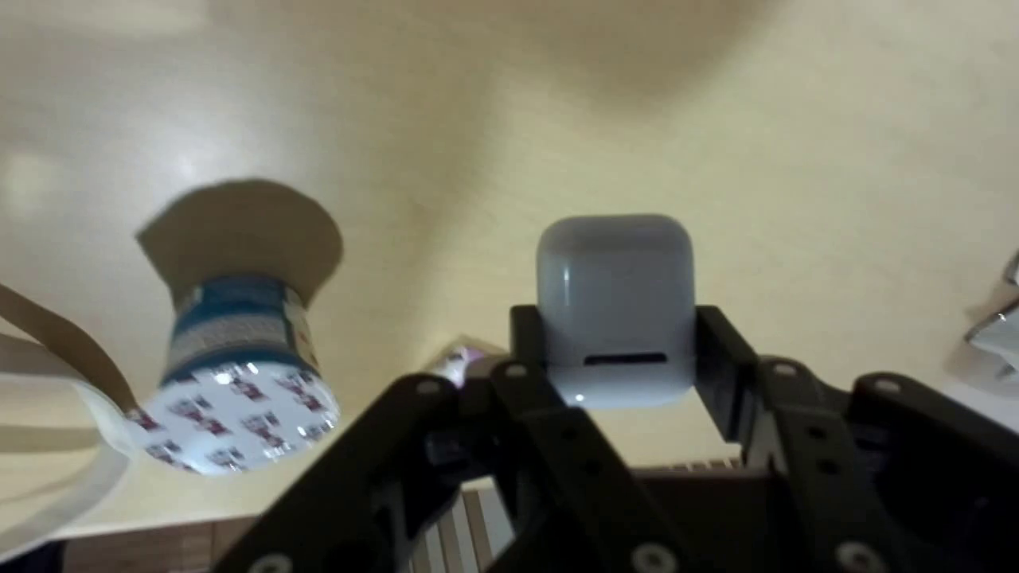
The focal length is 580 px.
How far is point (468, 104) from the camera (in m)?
0.32
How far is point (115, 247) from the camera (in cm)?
30.9
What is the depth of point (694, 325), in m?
0.16
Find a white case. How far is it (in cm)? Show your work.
Location: (615, 294)
Endpoints: (613, 216), (620, 408)
Apparent size = √((620 − 613)² + (408 − 216)²) = 192 px
Real size ≈ 5.3 cm
Depth = focal length × real size ÷ apparent size = 580 × 5.3 ÷ 192 = 16.0 cm
